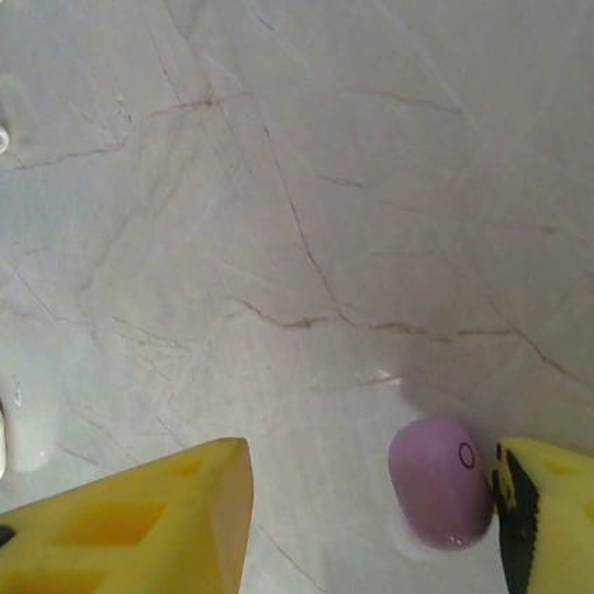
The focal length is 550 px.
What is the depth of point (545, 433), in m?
0.089
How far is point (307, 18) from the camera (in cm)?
10.4
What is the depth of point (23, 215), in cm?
18.6
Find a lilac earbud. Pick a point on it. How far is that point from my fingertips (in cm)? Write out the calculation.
Where the fingertips would meet: at (372, 467), depth ~ 9.3 cm
Lilac earbud: at (436, 467), depth ~ 8.9 cm
Ahead = object depth - fingertip depth = 8.9 - 9.3 = -0.4 cm
Right of the fingertips ~ 1.0 cm
Down from the fingertips ~ -0.1 cm
Distance = sqrt(ahead**2 + right**2 + down**2) = sqrt((-0.4)**2 + 1.0**2 + (-0.1)**2) = 1.1 cm
